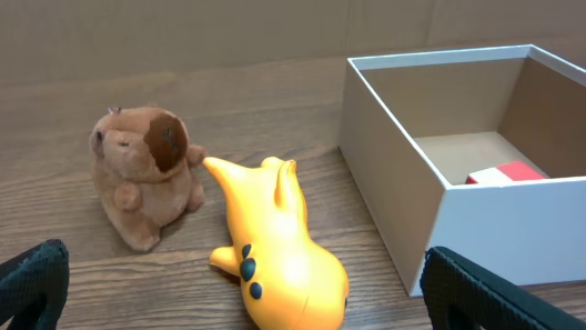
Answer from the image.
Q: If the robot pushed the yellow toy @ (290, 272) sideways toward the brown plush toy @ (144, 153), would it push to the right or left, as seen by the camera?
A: left
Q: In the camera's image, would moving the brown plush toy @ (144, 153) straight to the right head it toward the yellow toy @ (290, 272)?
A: yes
